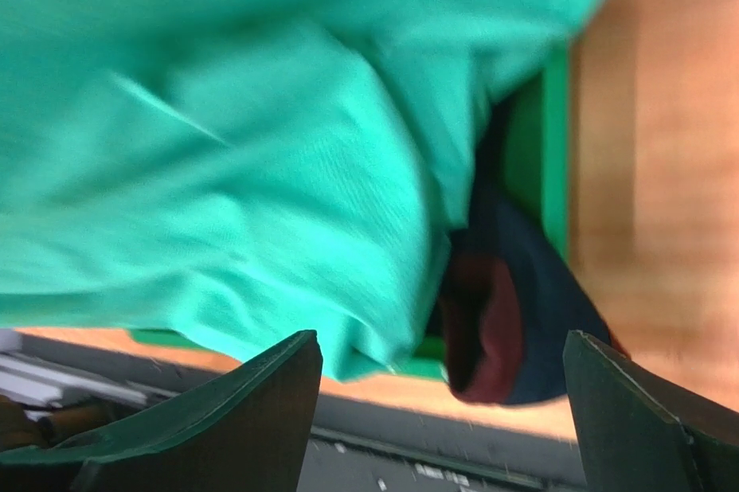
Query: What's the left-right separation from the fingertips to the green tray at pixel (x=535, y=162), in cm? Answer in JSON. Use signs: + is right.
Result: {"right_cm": 4.8}
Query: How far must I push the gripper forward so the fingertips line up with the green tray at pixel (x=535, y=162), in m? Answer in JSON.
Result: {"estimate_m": 0.135}
